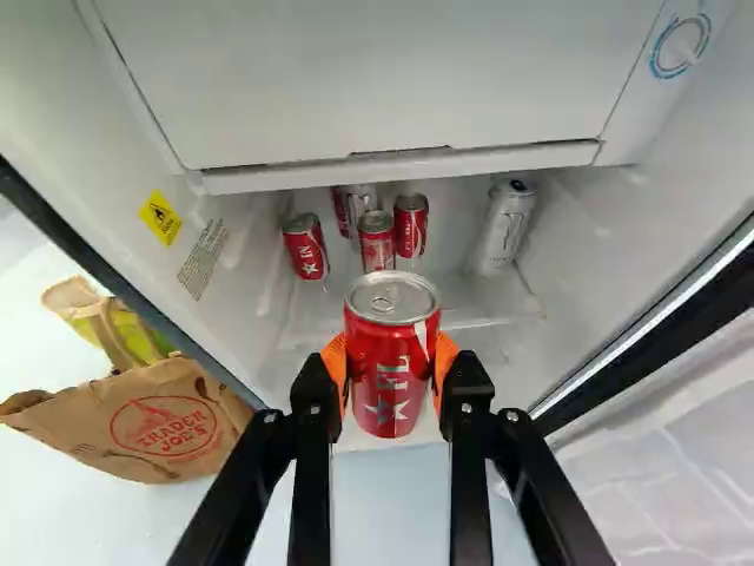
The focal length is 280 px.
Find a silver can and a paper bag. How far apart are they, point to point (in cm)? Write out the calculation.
Silver can: at (506, 225), depth ~ 41.1 cm
Paper bag: at (166, 418), depth ~ 53.9 cm
Difference in the image plane ~ 69.1 cm
Depth difference = 53.9 - 41.1 = 12.8 cm
Total distance = sqrt(difference in the image plane**2 + depth difference**2) = sqrt(69.1**2 + 12.8**2) = 70.3 cm
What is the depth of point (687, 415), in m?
0.203
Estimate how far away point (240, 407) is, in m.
0.562
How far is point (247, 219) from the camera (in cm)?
32.0
